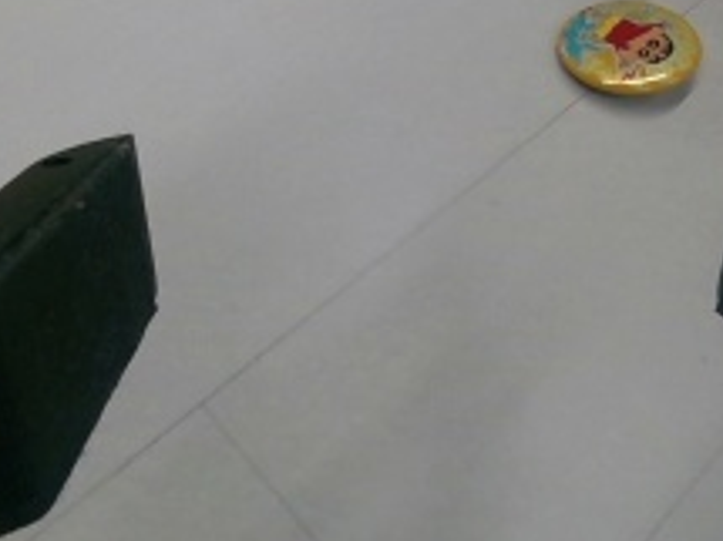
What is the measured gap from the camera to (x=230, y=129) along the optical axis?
0.22 m

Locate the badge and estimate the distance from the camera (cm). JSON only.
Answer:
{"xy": [627, 45], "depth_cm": 22.2}

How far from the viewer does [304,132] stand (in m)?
0.21

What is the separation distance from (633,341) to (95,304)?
5.47 inches

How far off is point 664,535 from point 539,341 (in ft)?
0.17

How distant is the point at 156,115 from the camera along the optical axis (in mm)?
219

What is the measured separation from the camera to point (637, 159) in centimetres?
21.0

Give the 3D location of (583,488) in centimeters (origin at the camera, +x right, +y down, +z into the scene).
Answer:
(5.0, 4.9, 16.5)

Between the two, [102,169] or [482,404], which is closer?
[102,169]

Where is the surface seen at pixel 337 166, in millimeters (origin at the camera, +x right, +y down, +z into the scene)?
(-7, -30, 209)

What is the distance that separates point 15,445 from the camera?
0.07 meters

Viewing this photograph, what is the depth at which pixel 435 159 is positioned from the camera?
211 millimetres

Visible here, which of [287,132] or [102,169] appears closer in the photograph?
[102,169]

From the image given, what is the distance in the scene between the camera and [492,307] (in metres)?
0.19

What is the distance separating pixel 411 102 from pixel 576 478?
0.388ft

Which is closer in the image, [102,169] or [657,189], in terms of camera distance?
[102,169]

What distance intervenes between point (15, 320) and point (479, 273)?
0.446 feet

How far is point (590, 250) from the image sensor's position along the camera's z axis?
0.20 meters
